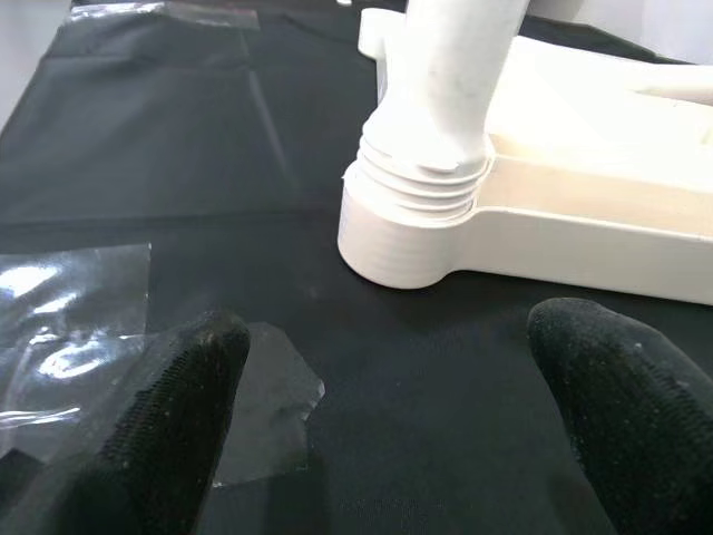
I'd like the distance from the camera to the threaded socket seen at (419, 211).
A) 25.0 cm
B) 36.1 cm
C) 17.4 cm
C
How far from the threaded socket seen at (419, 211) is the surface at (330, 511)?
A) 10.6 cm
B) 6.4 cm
A
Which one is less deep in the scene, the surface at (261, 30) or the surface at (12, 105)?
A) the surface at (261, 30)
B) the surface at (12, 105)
B
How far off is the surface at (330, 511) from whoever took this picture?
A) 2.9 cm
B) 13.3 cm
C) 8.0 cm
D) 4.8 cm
B
